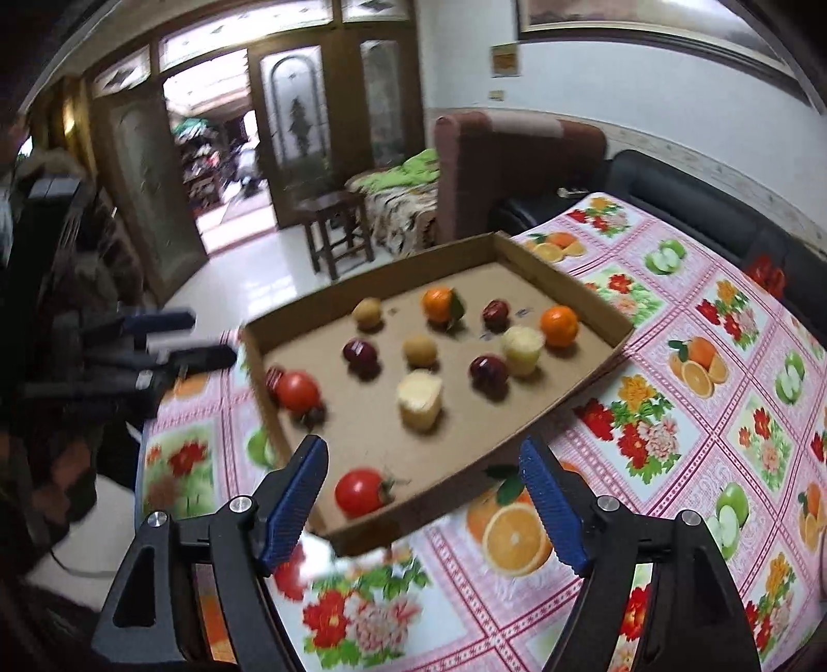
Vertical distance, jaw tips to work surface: 8.2 cm
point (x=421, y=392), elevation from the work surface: 2.9 cm
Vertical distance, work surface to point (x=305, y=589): 0.0 cm
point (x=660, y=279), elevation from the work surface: 2.3 cm
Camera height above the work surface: 20.2 cm
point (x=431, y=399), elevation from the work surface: 2.8 cm
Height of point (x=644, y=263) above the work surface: 2.6 cm
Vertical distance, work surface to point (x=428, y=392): 2.9 cm
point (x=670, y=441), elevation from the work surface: 0.0 cm
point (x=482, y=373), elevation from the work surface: 2.0 cm
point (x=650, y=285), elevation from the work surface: 1.6 cm
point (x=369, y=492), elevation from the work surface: 2.9 cm
